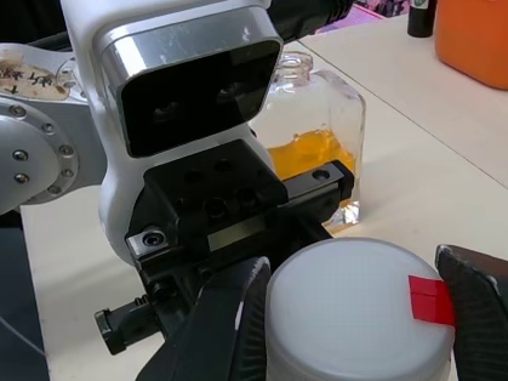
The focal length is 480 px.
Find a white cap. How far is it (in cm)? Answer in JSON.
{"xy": [359, 370], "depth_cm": 7.8}
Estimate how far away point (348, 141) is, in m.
0.333
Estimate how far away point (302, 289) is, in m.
0.092
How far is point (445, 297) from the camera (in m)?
0.091
